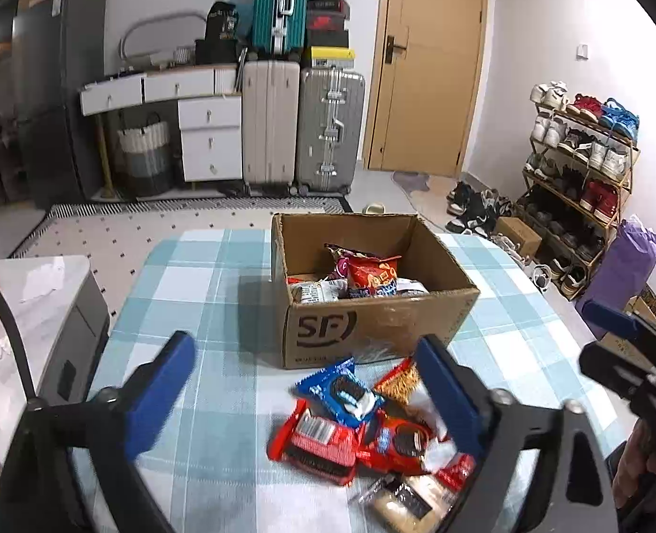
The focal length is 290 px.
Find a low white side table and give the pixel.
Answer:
(52,297)

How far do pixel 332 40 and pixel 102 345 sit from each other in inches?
84.75

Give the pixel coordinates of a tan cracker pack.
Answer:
[408,503]

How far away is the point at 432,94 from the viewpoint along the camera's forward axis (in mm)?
2357

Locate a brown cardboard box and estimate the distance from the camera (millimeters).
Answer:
[379,320], 313 millimeters

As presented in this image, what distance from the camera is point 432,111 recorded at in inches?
97.13

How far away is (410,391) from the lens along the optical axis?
0.965ft

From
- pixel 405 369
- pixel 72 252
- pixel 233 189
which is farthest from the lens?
pixel 233 189

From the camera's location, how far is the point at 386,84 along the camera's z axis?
2.273m

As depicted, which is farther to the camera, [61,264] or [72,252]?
[72,252]

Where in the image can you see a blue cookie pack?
(337, 389)

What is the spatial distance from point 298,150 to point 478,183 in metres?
1.823

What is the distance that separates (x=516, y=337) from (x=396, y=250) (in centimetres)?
27.2

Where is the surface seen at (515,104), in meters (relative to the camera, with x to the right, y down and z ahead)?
(1.723, -1.409, 1.924)

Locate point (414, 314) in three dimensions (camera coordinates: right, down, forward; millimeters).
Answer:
(98, 54, 319)

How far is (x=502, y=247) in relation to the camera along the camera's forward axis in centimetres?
157.8

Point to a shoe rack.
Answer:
[578, 169]

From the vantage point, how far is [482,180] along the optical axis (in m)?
2.571

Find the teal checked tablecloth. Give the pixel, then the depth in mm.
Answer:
[199,297], 429 mm

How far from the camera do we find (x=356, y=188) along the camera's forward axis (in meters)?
2.341

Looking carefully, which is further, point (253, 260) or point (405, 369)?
point (253, 260)

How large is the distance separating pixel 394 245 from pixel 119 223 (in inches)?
71.09

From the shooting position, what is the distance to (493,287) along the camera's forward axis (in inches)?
20.95
